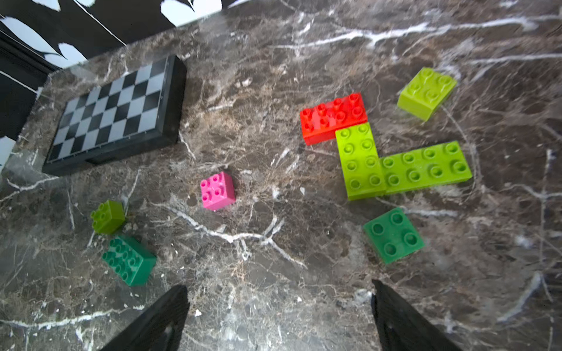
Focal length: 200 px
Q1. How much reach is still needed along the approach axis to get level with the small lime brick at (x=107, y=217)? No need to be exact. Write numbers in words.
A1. sixteen centimetres

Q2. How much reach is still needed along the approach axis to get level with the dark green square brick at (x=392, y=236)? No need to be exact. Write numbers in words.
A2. six centimetres

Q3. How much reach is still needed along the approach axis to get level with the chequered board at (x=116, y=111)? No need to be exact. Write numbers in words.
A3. twenty-seven centimetres

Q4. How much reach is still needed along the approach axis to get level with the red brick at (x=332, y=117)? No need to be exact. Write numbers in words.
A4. fifteen centimetres

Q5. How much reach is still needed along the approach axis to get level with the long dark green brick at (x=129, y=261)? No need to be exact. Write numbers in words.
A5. ten centimetres

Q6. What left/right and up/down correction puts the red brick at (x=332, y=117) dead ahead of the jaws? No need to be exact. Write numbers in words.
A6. right five centimetres / up five centimetres

